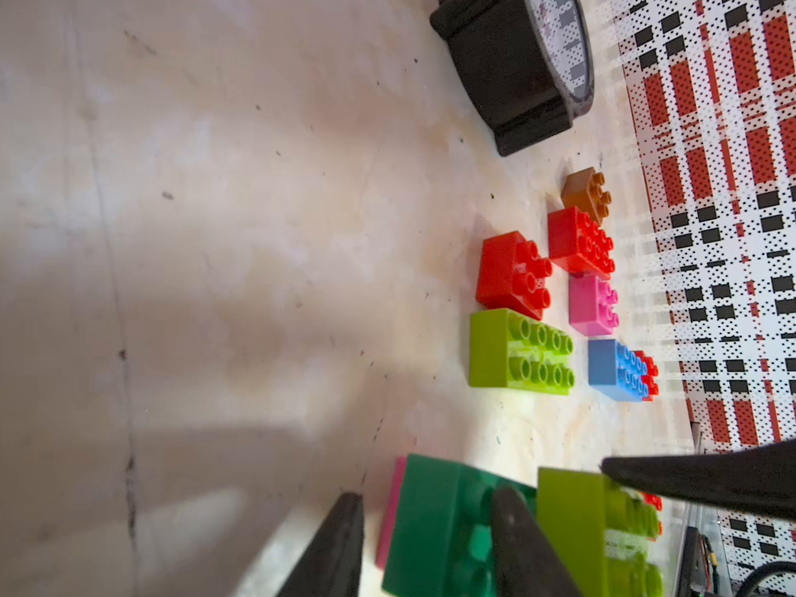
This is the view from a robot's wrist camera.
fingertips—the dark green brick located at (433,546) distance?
0.8 cm
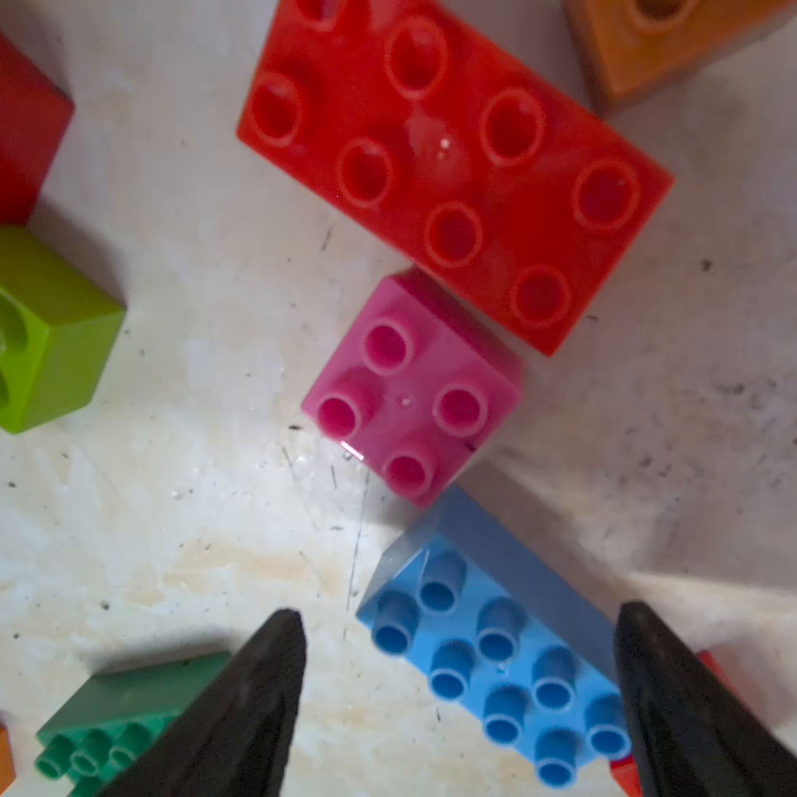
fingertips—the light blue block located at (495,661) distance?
0.9 cm
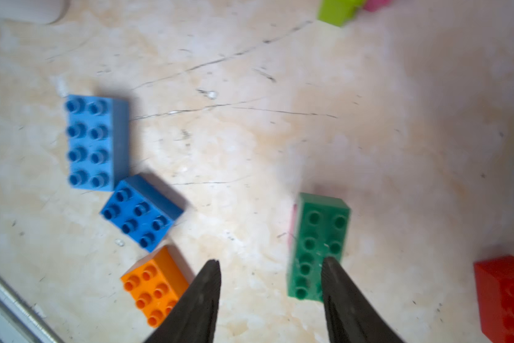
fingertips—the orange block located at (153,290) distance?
12.0 cm
